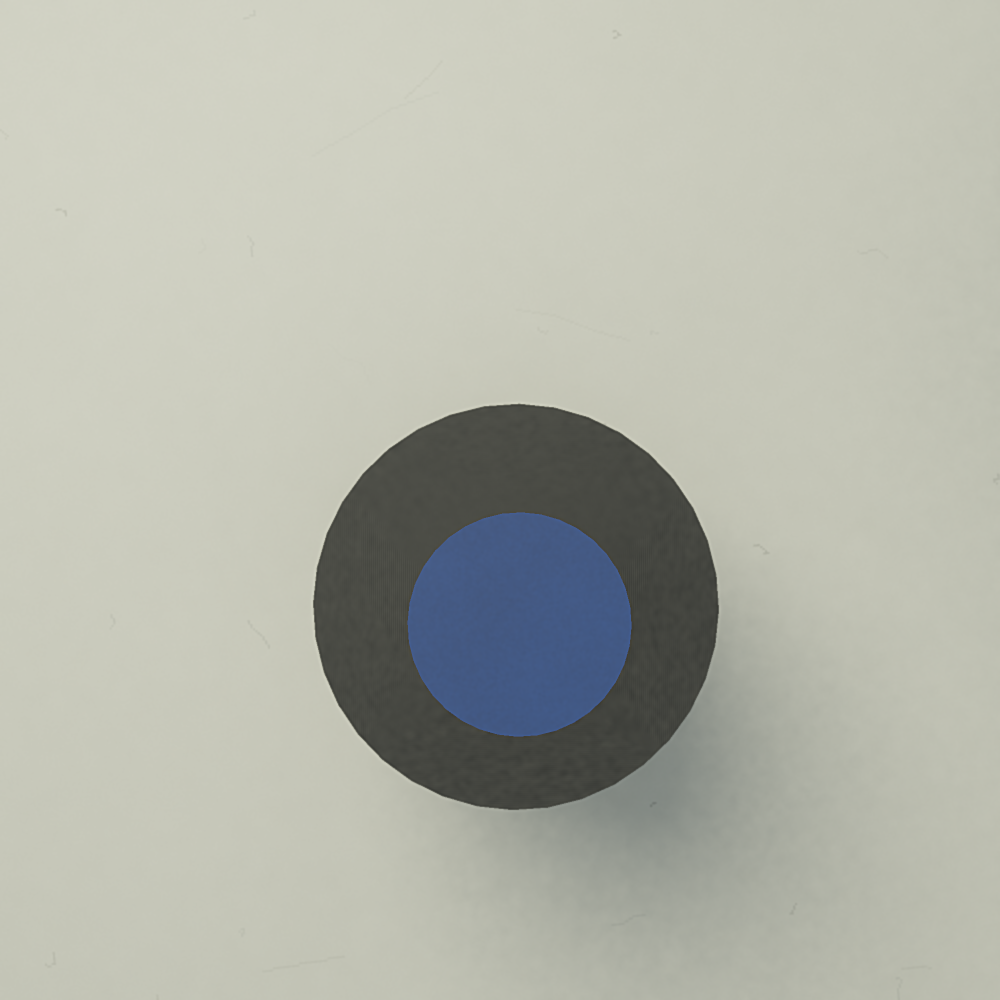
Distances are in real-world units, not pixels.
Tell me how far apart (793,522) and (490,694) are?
0.20 meters

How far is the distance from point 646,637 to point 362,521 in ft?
0.16

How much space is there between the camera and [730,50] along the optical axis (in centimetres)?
41.7

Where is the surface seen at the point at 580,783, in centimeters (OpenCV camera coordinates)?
(1.3, 4.6, 28.3)

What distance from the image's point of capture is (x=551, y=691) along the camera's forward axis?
23.5 centimetres

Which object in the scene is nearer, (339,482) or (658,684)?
(658,684)

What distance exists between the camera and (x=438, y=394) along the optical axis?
0.42 meters

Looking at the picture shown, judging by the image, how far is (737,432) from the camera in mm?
416

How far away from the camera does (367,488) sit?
28.6 centimetres

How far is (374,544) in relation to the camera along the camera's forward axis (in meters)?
0.27

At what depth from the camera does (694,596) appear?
281mm

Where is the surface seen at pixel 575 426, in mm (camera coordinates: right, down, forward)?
(12, -12, 286)

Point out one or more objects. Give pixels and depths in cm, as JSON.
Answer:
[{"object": "bottle", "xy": [516, 606], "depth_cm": 23.5}]

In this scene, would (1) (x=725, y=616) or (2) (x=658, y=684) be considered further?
(1) (x=725, y=616)

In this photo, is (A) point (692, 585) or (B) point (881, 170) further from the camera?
(B) point (881, 170)

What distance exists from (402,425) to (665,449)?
0.06 m

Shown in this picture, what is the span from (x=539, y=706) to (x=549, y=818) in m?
0.19

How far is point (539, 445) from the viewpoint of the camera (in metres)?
0.28
